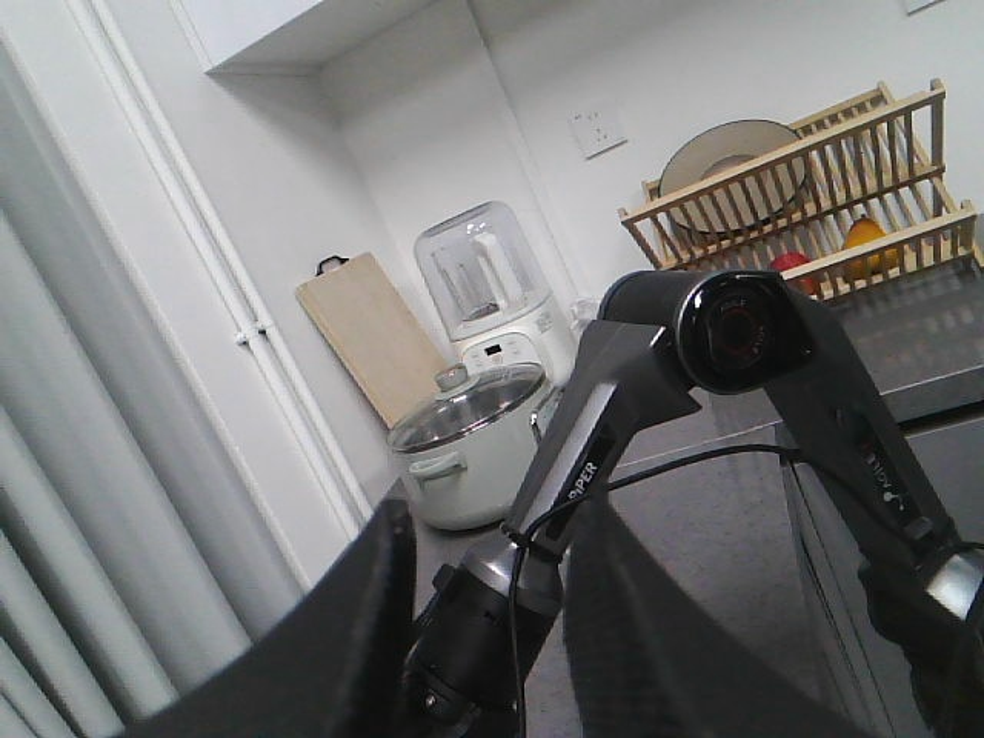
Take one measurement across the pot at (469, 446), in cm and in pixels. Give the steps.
Physical span: about 22.9 cm
Edge pixels: (425, 523), (496, 366)
Apparent span = sqrt((496 - 425)^2 + (523 - 366)^2) = 172 px
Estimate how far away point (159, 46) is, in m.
1.051
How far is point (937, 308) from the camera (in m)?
0.989
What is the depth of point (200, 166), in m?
1.052
